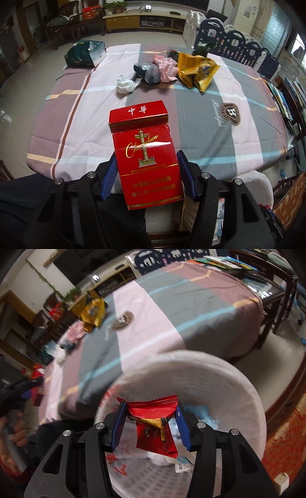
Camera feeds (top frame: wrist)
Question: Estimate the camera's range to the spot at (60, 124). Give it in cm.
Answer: 24.8 cm.

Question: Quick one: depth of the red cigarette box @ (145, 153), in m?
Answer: 0.101 m.

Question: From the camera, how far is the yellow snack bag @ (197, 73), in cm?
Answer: 27.9 cm.

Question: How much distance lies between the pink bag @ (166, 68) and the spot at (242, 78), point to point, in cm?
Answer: 42.5 cm.

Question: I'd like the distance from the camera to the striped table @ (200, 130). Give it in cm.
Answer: 25.4 cm.

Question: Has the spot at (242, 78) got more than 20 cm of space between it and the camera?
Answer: Yes.

